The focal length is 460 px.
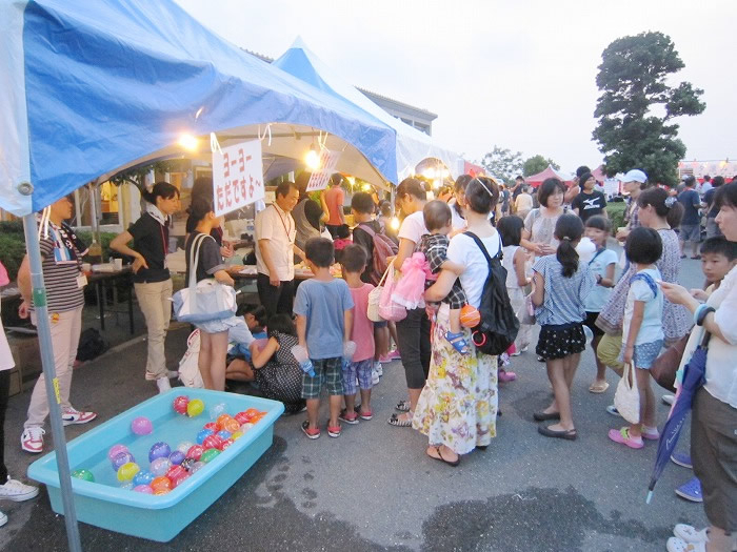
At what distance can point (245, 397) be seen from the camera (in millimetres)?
3314

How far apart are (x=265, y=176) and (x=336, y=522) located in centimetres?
751

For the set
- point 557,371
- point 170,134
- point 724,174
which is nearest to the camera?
point 170,134

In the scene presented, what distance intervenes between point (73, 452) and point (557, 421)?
11.0 ft

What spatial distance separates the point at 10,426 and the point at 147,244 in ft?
5.49

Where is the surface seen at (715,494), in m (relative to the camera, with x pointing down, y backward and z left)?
(0.94, -1.97, -1.49)

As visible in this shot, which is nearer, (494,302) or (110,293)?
(494,302)

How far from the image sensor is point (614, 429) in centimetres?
350

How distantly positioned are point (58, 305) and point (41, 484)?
3.77 feet

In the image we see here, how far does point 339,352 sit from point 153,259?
1834 mm

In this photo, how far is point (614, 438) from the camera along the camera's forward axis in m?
3.36

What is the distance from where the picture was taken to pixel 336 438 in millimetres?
3420

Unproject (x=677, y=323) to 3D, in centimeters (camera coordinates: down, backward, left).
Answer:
(34, -328, -220)

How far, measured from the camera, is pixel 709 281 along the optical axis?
8.90 feet

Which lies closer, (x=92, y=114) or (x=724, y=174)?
(x=92, y=114)

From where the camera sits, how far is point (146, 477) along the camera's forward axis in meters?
2.62

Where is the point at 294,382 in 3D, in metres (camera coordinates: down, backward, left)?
(0.87, -3.75, 0.60)

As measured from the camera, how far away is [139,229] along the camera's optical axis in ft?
12.4

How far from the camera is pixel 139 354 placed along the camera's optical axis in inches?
201

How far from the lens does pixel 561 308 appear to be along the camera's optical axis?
335 centimetres

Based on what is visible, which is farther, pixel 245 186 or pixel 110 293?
pixel 110 293

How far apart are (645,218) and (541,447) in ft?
6.04

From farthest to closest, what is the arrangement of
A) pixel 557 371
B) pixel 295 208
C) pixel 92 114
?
pixel 295 208 → pixel 557 371 → pixel 92 114
